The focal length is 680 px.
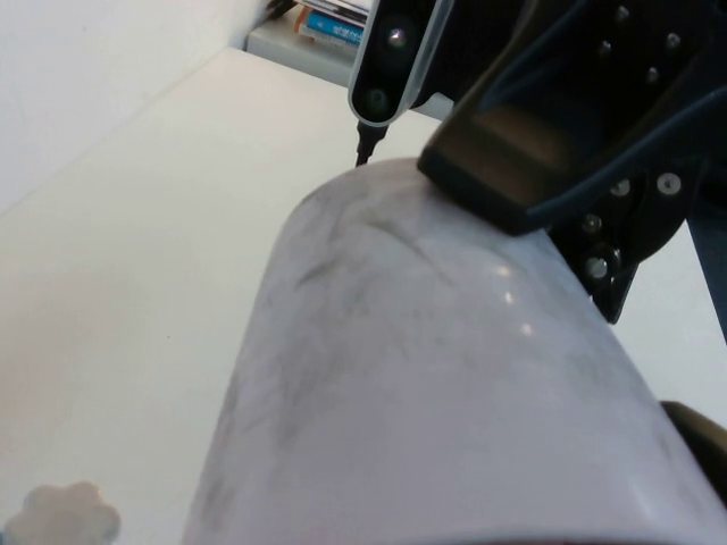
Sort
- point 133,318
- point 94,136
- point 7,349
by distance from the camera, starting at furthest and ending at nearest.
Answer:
point 94,136, point 133,318, point 7,349

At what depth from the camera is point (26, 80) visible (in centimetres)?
53.1

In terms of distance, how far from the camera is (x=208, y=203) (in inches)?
24.81

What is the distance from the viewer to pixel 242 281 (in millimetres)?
553

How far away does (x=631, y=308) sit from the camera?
655 millimetres

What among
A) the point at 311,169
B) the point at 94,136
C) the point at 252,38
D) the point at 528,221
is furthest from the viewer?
the point at 252,38

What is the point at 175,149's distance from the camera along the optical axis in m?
0.694

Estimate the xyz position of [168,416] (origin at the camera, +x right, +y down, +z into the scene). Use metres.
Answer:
(-0.123, 0.089, 0.430)

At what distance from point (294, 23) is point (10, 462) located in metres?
0.916

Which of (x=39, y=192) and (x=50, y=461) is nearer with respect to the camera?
(x=50, y=461)

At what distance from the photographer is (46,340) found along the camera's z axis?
0.456 meters

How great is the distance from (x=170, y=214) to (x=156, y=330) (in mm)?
153

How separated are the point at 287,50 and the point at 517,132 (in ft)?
3.157

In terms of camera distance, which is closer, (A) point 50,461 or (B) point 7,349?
(A) point 50,461

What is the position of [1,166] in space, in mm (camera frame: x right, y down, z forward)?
(-274, -82, 517)

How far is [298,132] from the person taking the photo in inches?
31.15

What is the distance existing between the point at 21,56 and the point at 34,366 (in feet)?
0.794

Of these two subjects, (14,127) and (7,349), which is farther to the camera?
(14,127)

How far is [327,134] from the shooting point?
31.78 inches

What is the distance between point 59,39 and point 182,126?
18.6 centimetres

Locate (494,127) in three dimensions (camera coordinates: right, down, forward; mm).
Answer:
(26, -29, 135)

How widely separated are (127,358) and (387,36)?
0.323 meters

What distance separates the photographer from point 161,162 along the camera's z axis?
2.189 ft
